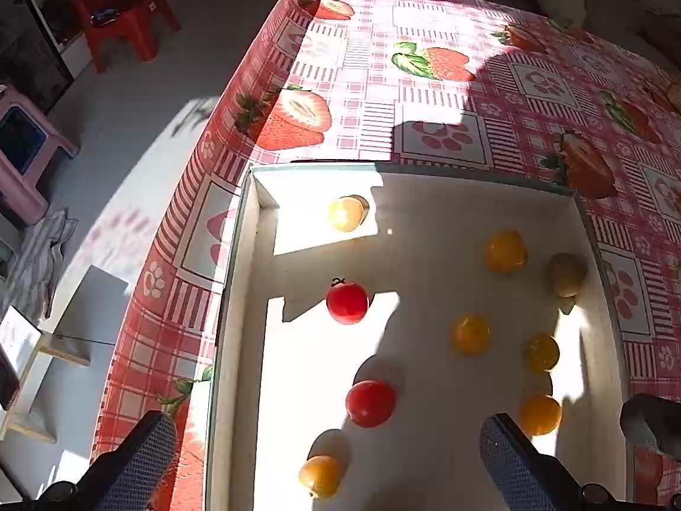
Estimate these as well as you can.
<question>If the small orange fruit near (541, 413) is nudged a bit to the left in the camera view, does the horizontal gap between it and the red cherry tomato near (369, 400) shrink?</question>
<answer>Yes.</answer>
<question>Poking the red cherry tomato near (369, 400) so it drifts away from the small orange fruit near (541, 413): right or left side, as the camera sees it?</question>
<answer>Right.</answer>
